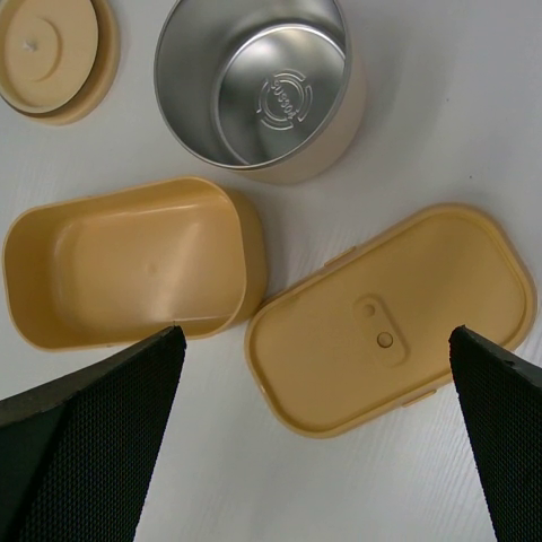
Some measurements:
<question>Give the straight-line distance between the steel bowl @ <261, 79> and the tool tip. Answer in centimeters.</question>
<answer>21.3</answer>
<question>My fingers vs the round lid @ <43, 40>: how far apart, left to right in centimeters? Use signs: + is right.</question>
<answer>-21.2</answer>
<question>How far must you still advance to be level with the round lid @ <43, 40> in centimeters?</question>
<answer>27.4</answer>
